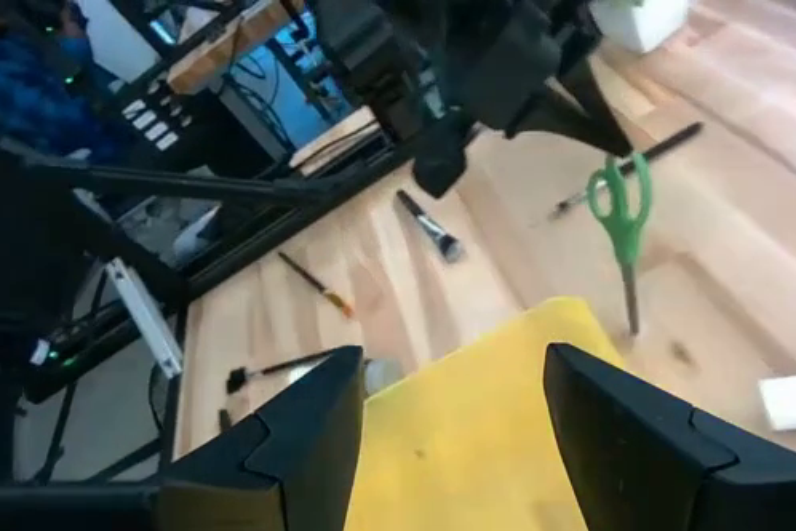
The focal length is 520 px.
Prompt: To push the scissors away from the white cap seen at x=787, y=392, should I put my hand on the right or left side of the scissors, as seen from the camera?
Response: right

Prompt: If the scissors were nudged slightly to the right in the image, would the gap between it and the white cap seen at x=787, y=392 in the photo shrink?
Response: yes

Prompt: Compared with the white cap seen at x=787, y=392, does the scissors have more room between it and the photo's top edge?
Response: no

